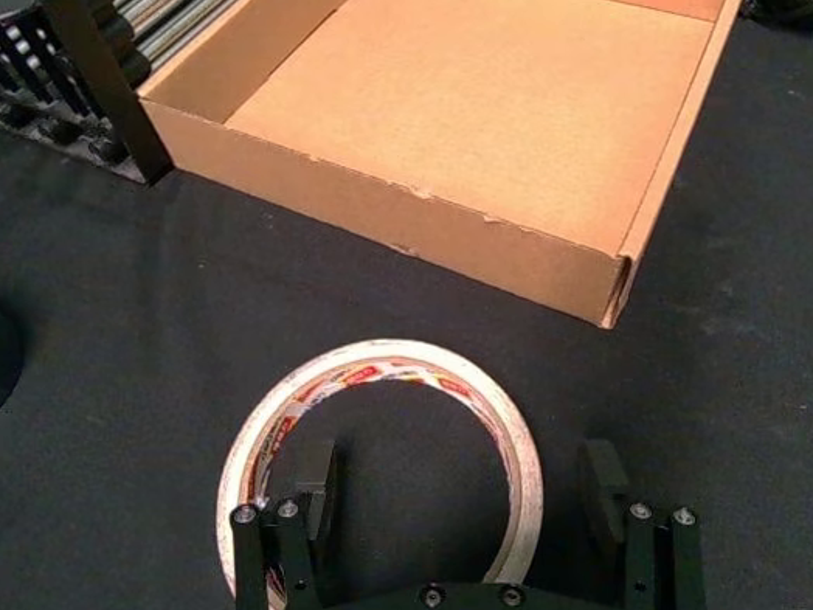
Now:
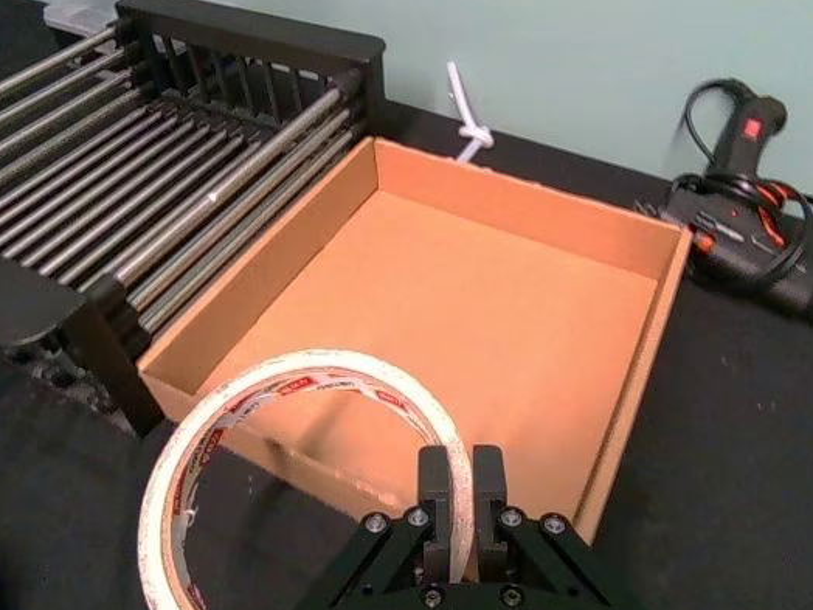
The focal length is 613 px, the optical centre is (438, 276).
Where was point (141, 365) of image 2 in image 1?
[142, 92]
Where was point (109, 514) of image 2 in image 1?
[122, 254]
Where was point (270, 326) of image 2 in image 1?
[283, 82]
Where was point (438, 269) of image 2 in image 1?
[464, 22]
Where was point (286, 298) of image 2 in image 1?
[298, 57]
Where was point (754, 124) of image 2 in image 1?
out of view
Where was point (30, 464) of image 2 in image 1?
[36, 216]
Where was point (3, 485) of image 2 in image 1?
[10, 234]
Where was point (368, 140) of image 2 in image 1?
out of view
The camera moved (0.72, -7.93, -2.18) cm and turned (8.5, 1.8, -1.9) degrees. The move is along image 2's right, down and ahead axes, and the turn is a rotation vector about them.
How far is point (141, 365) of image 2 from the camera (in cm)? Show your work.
Match in image 1: (142, 92)
Lens distortion: small
With the camera's turn undone = (142, 92) rotated by (-8.5, -1.8, 1.9) degrees = (133, 176)
Disparity in y = 176 - 365 = -189 px
Pixels from centre = 176 - 276 = -100 px
Depth = (focal length * move down - pixels from centre * move ahead) / disparity = (613 * (-7.93) - (-100) * (-2.18)) / (-189) = (-4861.09 - 218) / (-189) = -5079.09 / (-189) = 26.9 cm
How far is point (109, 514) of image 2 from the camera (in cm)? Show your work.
Match in image 1: (122, 254)
Lens distortion: small
With the camera's turn undone = (122, 254) rotated by (-8.5, -1.8, 1.9) degrees = (95, 335)
Disparity in y = 335 - 514 = -179 px
Pixels from centre = 335 - 276 = 59 px
Depth = (focal length * move down - pixels from centre * move ahead) / disparity = (613 * (-7.93) - 59 * (-2.18)) / (-179) = (-4861.09 - (-128.62)) / (-179) = -4732.47 / (-179) = 26.4 cm
